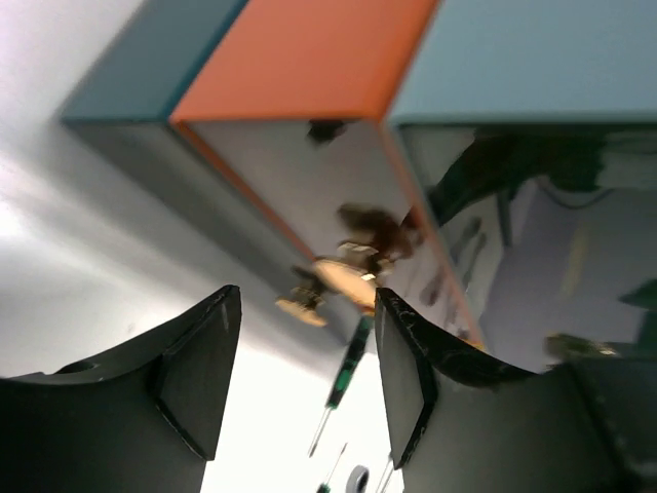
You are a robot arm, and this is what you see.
How far into the scene is the surface at [392, 310], counting from the camera? Roughly is fine. Write numbers in words. twelve centimetres
How distant is the surface at [113, 430] from the surface at [167, 276]? Roughly is fine. Write numbers in words. eighteen centimetres
Give me the range from the camera to the surface at [364, 110]. Roughly is fine. Write numbers in words. nine centimetres
Using depth, how far is the surface at [302, 312] from the surface at [364, 110]? Roughly is fine. Write numbers in words. nineteen centimetres
How far does the surface at [113, 430] lie from the point of view of this shot? Roughly is fine. Write numbers in words. six centimetres
Estimate the distance between the camera and the surface at [320, 370]. Roughly is fine. Write numbers in words. thirty-nine centimetres
Which lies at the greater depth: the surface at [296, 402] or the surface at [302, 312]? the surface at [296, 402]
Determine the distance from the surface at [320, 370] to the surface at [392, 310]. Roughly is fine. Write numbers in words. twenty-nine centimetres
